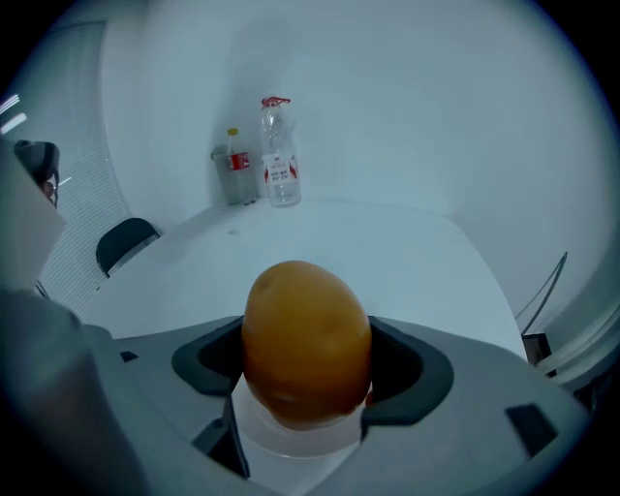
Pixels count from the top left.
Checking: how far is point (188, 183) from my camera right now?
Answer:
Approximately 55.5 cm.
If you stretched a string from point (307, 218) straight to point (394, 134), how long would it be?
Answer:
Just about 32.3 cm.
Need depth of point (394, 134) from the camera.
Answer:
Estimated at 29.3 cm.
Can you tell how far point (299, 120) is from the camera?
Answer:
Its depth is about 34.1 cm.
